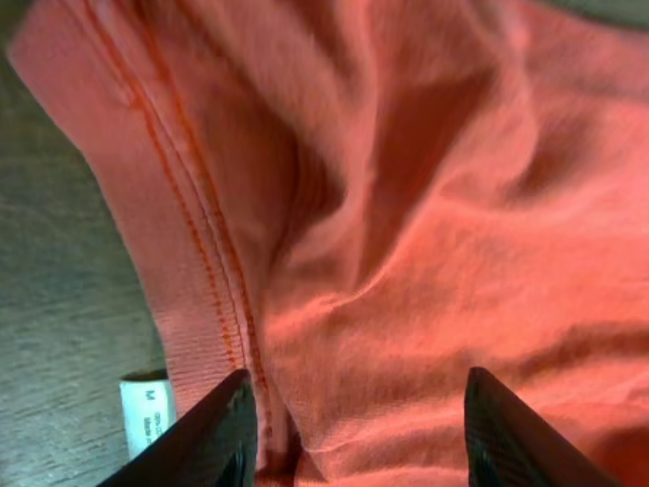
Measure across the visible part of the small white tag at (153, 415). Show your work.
Physical span ≈ 1.3 cm
Edge pixels: (124, 419), (174, 413)
Apparent span = √((174 - 124)² + (419 - 413)²) = 50 px
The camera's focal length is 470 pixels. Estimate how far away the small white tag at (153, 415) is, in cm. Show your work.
Depth = focal length × physical span / apparent span = 470 × 1.3 / 50 = 12.2 cm
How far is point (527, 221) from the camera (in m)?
0.12
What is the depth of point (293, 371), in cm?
11.7
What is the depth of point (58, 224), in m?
0.10
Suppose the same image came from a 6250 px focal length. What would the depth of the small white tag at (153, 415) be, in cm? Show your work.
Depth = focal length × physical span / apparent span = 6250 × 1.3 / 50 = 162.5 cm
